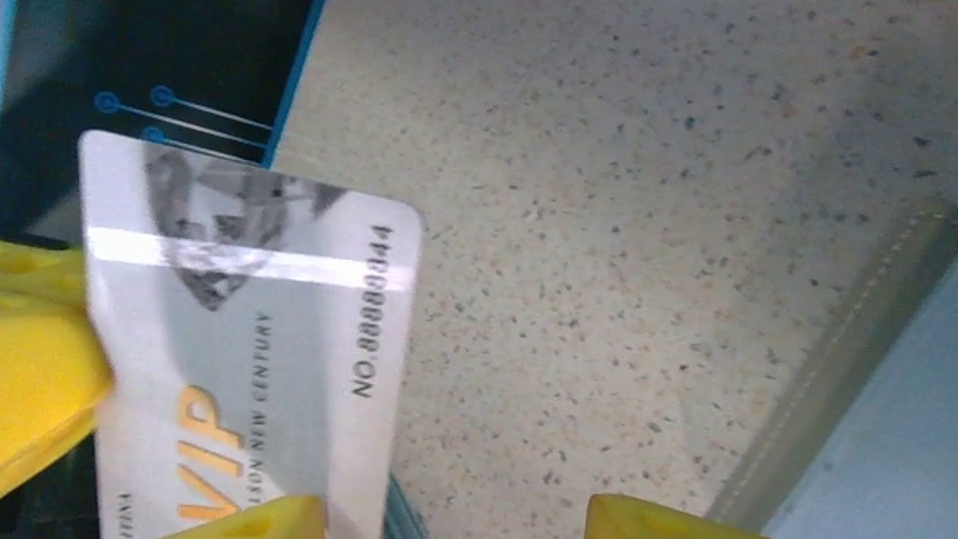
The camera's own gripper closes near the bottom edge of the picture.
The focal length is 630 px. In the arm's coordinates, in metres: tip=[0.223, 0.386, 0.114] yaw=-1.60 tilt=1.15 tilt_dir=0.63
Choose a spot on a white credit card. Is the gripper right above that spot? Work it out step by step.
White credit card: at (250, 289)
Spot straight below the gripper: (798, 521)
Error right in the picture ≈ -0.002 m
Error up in the picture ≈ 0.031 m
Picture right, in the arm's axes = (cos(yaw), sin(yaw)) = (cos(-1.60), sin(-1.60)) = (-0.029, -1.000)
Picture up, in the arm's axes = (-sin(yaw), cos(yaw)) = (1.000, -0.029)
Move = error right · picture right + error up · picture up = -0.002 · (-0.029, -1.000) + 0.031 · (1.000, -0.029) = (0.031, 0.001) m
New position = tip + move = (0.223, 0.386) + (0.031, 0.001) = (0.254, 0.387) m
Length of the move = √(0.031² + 0.001²) = 0.031 m
Lined up (within 0.02 m)? 0.031 ≥ 0.02, so no
